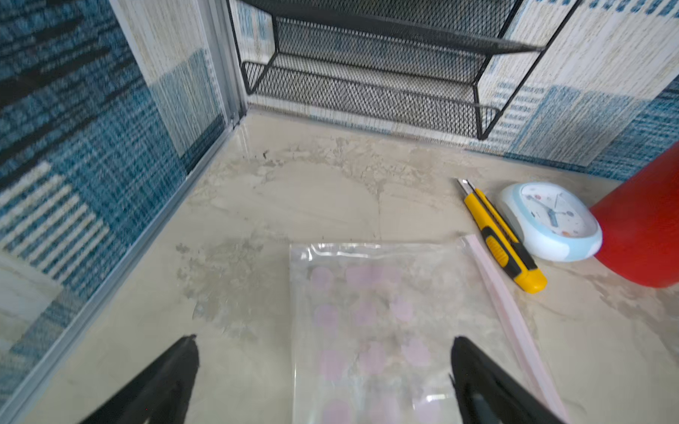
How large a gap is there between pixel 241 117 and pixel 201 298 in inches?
12.64

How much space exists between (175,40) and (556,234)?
526 mm

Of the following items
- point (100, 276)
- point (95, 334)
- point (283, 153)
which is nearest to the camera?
point (95, 334)

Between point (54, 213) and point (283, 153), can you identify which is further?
point (283, 153)

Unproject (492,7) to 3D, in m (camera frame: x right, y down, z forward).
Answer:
(0.191, -0.240, 0.324)

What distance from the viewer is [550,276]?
12.21 inches

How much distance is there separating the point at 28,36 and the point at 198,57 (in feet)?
0.667

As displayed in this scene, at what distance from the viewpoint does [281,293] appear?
260 mm

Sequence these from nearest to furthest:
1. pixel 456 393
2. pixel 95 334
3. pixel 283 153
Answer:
1. pixel 456 393
2. pixel 95 334
3. pixel 283 153

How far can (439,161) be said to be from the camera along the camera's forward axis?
1.376 ft

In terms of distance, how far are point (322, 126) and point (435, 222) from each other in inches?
9.80

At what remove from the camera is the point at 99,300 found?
24.6 centimetres

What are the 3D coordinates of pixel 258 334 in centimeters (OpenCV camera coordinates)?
(-7.8, 10.9, 23.4)

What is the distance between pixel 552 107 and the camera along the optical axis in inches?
15.74

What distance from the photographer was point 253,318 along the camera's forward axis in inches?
9.56

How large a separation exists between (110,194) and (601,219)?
23.21 inches

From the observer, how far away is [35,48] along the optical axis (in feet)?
0.617

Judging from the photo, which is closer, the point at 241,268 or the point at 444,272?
the point at 241,268

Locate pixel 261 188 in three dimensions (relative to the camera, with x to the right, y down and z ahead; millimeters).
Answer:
(-110, -31, 345)

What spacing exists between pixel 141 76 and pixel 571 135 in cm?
62.2

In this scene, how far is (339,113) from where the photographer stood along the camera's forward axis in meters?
0.453

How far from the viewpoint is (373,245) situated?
0.308 m

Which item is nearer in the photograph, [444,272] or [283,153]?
[444,272]
